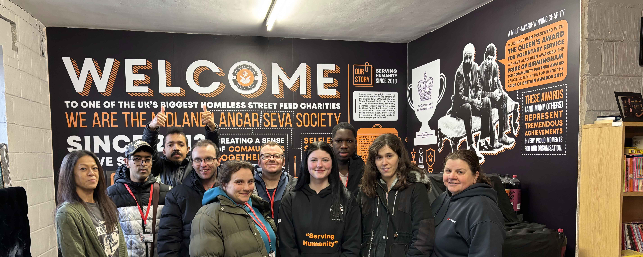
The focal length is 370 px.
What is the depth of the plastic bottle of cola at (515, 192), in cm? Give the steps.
Edge pixels: (514, 175), (516, 211)
Actual size ≈ 32.3 cm
Apparent size = √((516 − 514)² + (211 − 175)²) = 36 px
Depth = focal length × actual size / apparent size = 370 × 32.3 / 36 = 332.0 cm
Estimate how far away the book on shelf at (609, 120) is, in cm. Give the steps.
Edge pixels: (594, 120), (620, 118)
Actual size ≈ 18.9 cm
Apparent size = √((620 − 594)² + (120 − 118)²) = 26 px
Depth = focal length × actual size / apparent size = 370 × 18.9 / 26 = 269.0 cm
